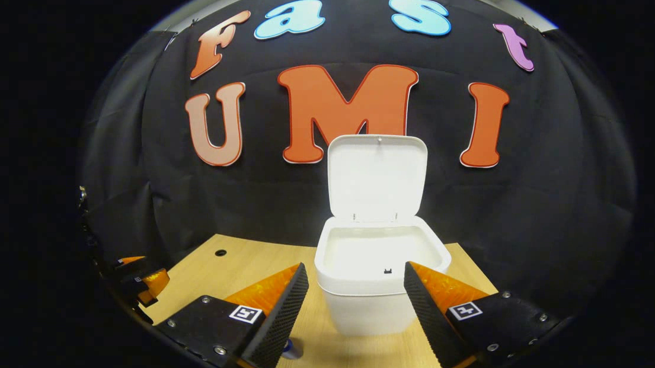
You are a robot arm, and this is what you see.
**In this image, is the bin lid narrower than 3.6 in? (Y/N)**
N

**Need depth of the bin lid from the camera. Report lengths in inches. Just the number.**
14.0

